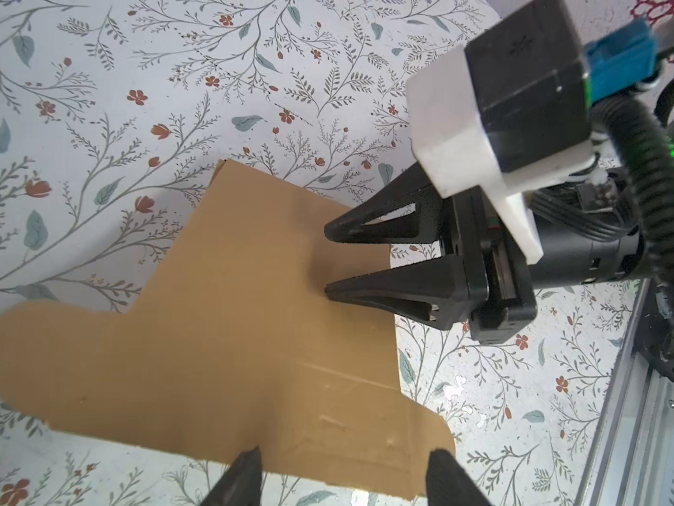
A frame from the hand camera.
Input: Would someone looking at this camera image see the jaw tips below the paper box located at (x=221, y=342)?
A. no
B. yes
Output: B
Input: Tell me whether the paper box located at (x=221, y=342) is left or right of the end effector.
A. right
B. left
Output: B
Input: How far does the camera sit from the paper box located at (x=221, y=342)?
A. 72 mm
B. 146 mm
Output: B
